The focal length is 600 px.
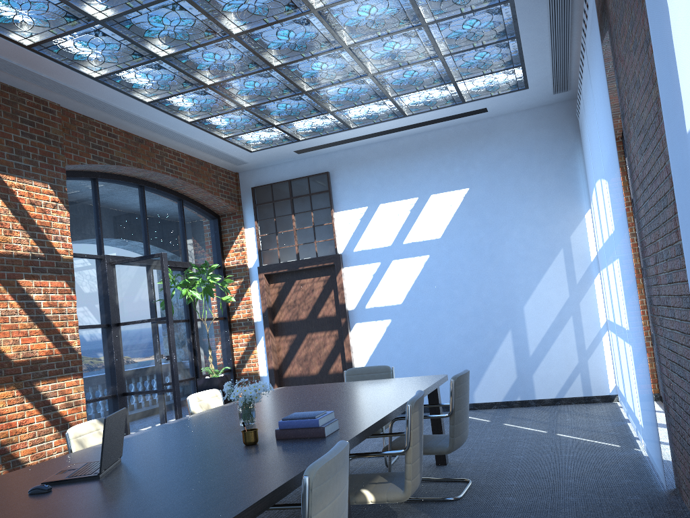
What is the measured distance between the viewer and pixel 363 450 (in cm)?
654

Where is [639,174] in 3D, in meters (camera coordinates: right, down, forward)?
(1.89, -0.70, 3.84)

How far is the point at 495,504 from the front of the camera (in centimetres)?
425

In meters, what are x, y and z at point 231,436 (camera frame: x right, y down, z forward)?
(-0.68, 0.92, 3.57)

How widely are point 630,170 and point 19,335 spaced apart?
17.3 feet

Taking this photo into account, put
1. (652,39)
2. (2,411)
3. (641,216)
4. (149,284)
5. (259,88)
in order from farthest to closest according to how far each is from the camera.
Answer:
(149,284)
(259,88)
(2,411)
(641,216)
(652,39)

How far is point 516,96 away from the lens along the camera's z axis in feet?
24.8

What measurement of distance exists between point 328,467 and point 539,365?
21.0 feet

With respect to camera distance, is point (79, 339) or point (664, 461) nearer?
point (664, 461)

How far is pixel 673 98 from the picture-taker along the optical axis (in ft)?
7.36

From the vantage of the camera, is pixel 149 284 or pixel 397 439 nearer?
pixel 397 439

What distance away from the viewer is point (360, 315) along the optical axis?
8898mm

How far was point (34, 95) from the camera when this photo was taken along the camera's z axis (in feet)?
19.5

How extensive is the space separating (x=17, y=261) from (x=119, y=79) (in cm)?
200

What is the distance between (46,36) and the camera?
491cm

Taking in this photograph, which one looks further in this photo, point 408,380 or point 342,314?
point 342,314

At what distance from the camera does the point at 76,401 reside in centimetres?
593

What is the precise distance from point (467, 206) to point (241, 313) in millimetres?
3884

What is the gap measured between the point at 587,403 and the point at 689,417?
15.6 ft

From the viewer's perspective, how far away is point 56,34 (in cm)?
489

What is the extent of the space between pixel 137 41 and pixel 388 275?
188 inches

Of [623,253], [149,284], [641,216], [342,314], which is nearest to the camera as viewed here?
[641,216]

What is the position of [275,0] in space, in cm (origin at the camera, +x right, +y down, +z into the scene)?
(-55, -225, 476)
